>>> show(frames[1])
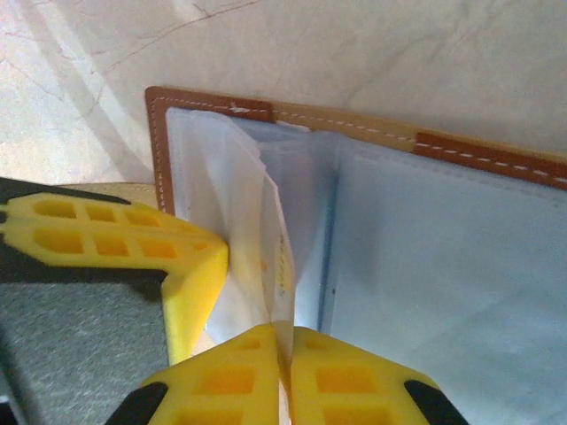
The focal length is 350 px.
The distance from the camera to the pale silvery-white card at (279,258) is 9 centimetres.
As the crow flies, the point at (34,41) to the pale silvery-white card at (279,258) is 18 centimetres.
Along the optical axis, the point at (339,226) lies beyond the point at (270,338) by 2 centimetres.
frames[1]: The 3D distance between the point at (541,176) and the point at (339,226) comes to 5 centimetres.
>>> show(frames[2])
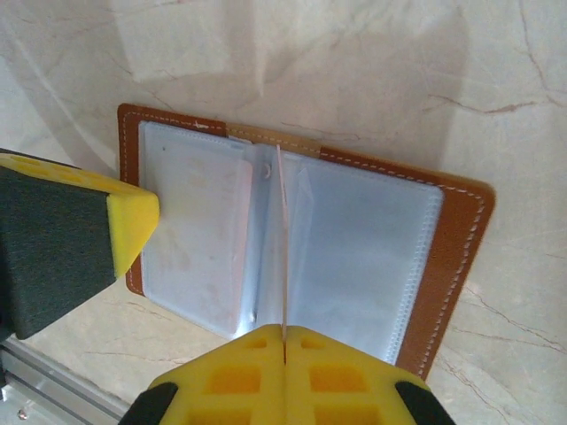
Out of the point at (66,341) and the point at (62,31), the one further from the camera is the point at (66,341).
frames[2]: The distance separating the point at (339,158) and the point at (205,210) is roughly 6 centimetres.
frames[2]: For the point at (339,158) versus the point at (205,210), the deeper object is the point at (205,210).
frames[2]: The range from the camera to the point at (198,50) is 14 centimetres.
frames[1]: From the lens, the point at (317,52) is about 9 centimetres away.
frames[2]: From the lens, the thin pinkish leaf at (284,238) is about 14 centimetres away.
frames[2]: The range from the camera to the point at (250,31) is 13 centimetres.
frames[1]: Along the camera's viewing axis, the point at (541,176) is 7 centimetres out.
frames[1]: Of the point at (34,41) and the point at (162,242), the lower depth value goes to the point at (162,242).
